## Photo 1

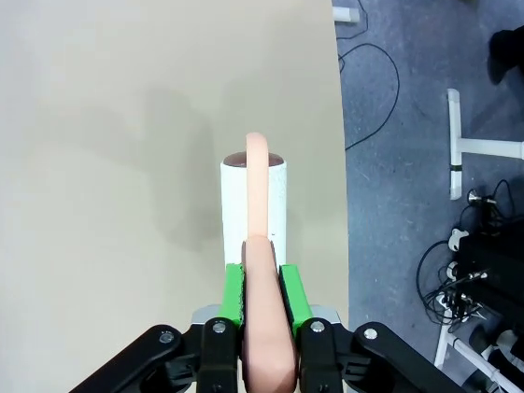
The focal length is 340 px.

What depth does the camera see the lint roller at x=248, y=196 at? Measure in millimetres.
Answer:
172
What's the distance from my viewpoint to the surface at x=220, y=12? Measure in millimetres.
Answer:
289
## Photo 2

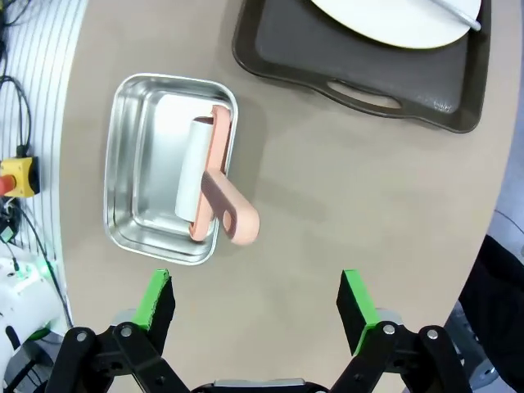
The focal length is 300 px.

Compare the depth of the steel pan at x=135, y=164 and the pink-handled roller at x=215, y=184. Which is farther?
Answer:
steel pan
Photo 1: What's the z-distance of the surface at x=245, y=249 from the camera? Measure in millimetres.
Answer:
158
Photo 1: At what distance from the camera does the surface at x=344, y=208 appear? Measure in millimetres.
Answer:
343
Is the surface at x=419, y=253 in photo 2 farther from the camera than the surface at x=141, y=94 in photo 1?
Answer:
Yes.
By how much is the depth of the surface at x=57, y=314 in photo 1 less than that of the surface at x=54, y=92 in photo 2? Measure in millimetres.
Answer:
143
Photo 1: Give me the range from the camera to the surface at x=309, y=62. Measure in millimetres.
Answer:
312
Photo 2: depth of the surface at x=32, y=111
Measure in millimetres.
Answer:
462
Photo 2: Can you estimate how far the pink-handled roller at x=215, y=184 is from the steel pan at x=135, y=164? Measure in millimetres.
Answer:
152
